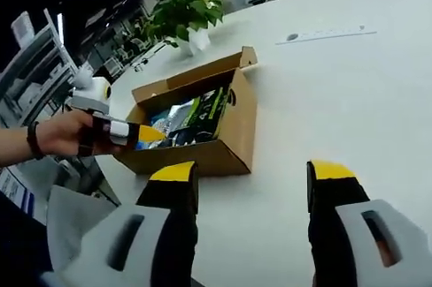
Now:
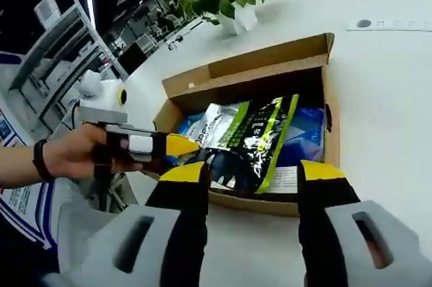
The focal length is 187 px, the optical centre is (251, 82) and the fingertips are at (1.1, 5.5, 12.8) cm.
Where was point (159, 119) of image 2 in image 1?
[130, 118]
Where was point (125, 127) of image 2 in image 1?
[107, 116]
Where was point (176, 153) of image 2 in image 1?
[147, 140]
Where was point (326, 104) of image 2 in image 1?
[230, 89]
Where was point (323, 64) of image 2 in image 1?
[237, 67]
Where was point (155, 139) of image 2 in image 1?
[131, 126]
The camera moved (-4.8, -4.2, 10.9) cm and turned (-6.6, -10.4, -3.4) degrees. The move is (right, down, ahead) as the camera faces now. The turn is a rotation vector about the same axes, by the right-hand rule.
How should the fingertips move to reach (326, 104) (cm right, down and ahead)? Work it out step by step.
Same point in image 1: (230, 89)
Lens distortion: small
Without the rotation = (230, 89) rotated by (6.6, 10.4, 3.4) degrees = (264, 67)
Shift in x = 264 - 326 = -62 px
Pixels from centre = 264 - 251 = 13 px
Depth = (focal length · move right - pixels from centre · move ahead) / shift = (187 · (-4.8) - 13 · 10.9) / (-62) = (-897.6 - 141.7) / (-62) = -1039.3 / (-62) = 16.8 cm
Right of the camera ≈ 7.2 cm
Down from the camera ≈ 2.1 cm
From the fingertips = (right, down, depth) - fingertips = (7.2, 2.1, 16.8) - (1.1, 5.5, 12.8) = (6.1, -3.4, 4.0) cm
If I closed now, would that point be between the fingertips? no
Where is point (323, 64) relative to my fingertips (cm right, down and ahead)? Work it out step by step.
Same point in image 1: (237, 67)
Lens distortion: too large to triangulate
Depth by eye ≈ 20.6 cm
Right of the camera ≈ 8.4 cm
Down from the camera ≈ -2.2 cm
From the fingertips = (right, down, depth) - fingertips = (8.4, -2.2, 20.6) - (1.1, 5.5, 12.8) = (7.3, -7.7, 7.8) cm
If I closed now, would that point be between the fingertips? no
